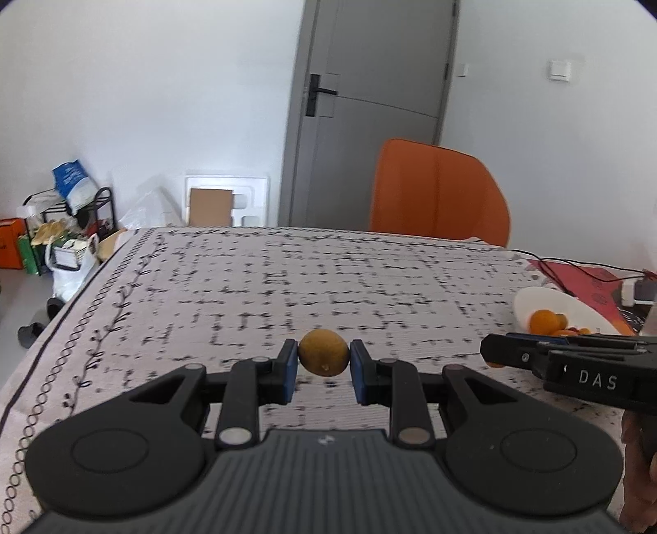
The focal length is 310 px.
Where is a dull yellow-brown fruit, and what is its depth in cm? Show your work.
Pixel: (323, 352)
Opposite edges: (323, 329), (323, 376)
Apparent size = 376 − 329 = 47 px
Real size ≈ 2.3 cm
Distance = focal length × real size / apparent size = 310 × 2.3 / 47 = 15.2 cm
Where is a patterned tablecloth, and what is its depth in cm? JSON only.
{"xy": [288, 288], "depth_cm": 32.7}
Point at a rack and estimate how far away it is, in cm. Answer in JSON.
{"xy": [70, 230], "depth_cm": 120.7}
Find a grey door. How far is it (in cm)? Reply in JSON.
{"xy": [370, 103], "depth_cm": 144.7}
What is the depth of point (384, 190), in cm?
65.9
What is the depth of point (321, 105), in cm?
141.7
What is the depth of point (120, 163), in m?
1.35
